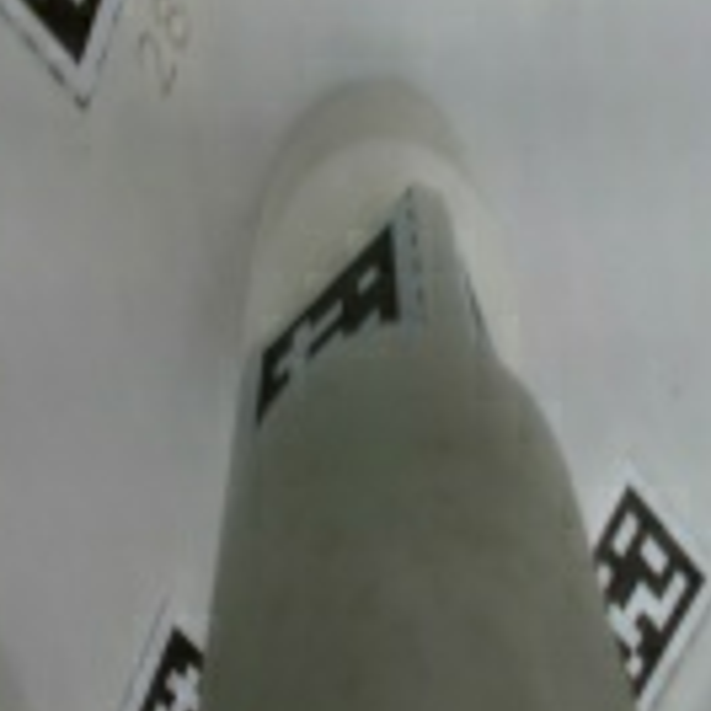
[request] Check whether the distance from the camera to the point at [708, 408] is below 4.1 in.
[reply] no
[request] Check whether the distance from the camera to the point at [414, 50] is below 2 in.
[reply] no
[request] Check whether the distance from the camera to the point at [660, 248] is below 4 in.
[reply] no
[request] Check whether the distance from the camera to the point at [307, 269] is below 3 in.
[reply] no
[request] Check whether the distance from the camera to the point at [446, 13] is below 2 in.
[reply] no
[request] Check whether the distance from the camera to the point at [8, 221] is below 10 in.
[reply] yes
